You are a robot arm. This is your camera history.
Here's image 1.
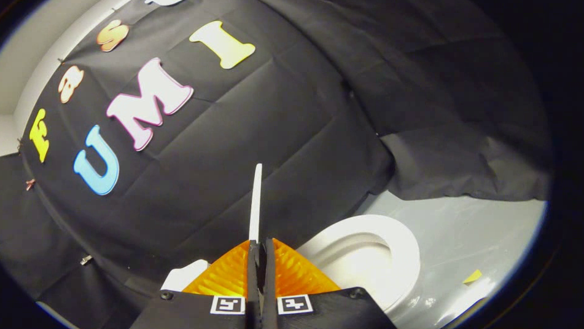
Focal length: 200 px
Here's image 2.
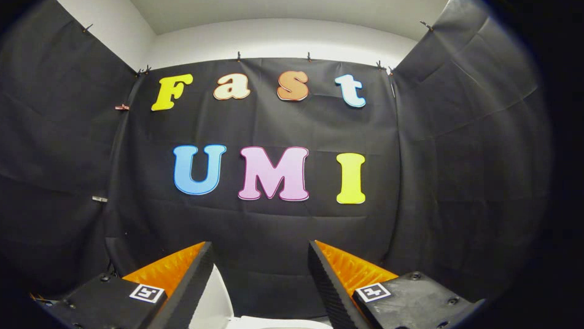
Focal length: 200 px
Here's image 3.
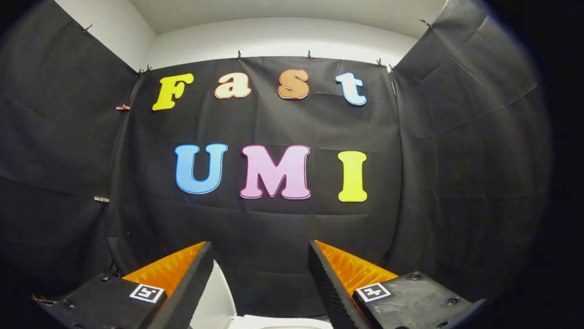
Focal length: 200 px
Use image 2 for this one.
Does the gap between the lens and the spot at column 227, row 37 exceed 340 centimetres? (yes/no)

No.

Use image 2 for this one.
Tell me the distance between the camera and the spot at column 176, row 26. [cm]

~160.7 centimetres.

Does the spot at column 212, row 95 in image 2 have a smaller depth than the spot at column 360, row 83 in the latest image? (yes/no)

Yes.

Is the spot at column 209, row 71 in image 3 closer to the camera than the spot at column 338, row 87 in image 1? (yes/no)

No.

